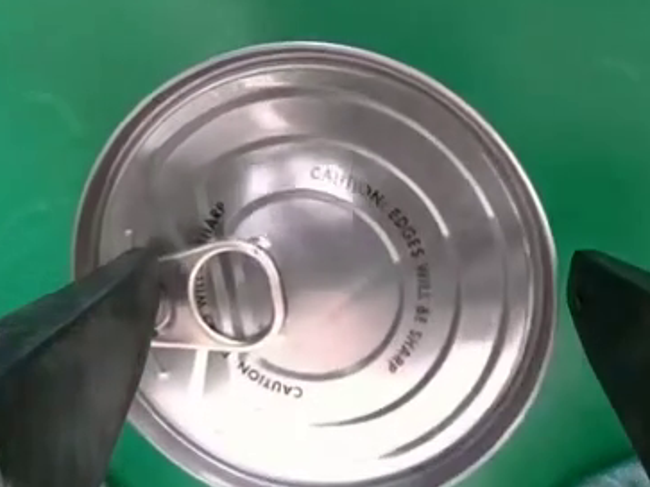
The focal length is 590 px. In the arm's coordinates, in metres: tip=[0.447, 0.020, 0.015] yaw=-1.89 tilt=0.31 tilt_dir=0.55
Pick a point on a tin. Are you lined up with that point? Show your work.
Tin: pixel (316, 274)
Where the gripper would land: (381, 275)
Gap right in the picture ≈ -0.013 m
Gap up in the picture ≈ 0.000 m
Picture right, in the arm's axes = (cos(yaw), sin(yaw)) = (cos(-1.89), sin(-1.89)) = (-0.314, -0.949)
Picture up, in the arm's axes = (-sin(yaw), cos(yaw)) = (0.949, -0.314)
Move = gap right × picture right + gap up × picture up = -0.013 × (-0.314, -0.949) + 0.000 × (0.949, -0.314) = (0.004, 0.012) m
New position = tip + move = (0.447, 0.020) + (0.004, 0.012) = (0.451, 0.032) m
Length of the move = √(0.004² + 0.012²) = 0.013 m
Lined up (within 0.02 m)? 0.013 < 0.02, so yes
